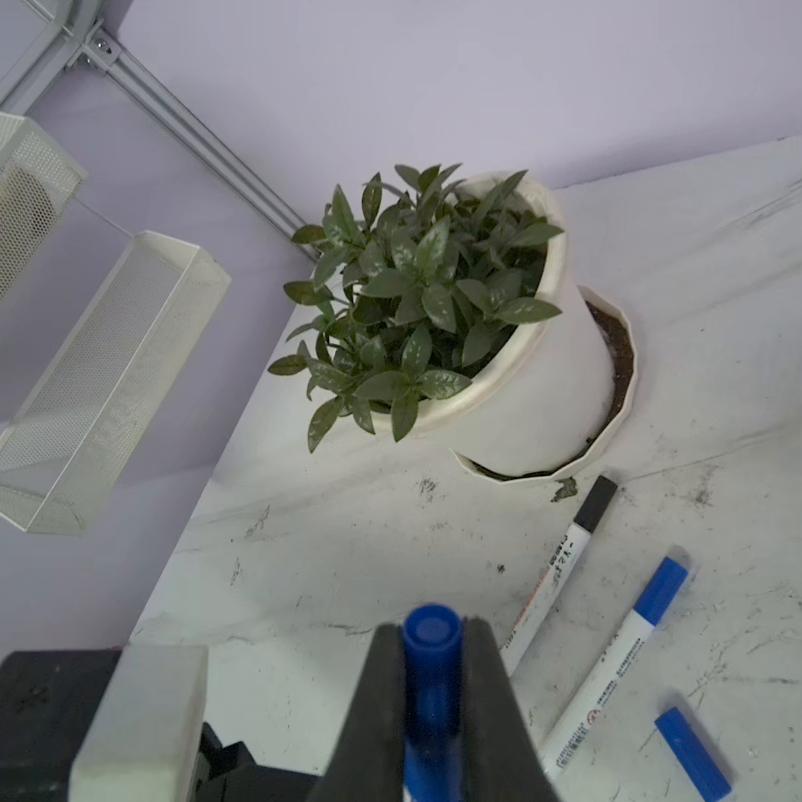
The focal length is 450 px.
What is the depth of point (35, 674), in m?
0.103
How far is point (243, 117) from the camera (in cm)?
58.6
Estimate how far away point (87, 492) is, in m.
0.482
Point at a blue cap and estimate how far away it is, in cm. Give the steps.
Pixel: (670, 575)
Endpoints: (644, 618), (677, 563)
Apparent size = sqrt((677 - 644)^2 + (618 - 563)^2) = 64 px
Real size ≈ 3.4 cm
Distance = focal length * real size / apparent size = 450 * 3.4 / 64 = 23.9 cm
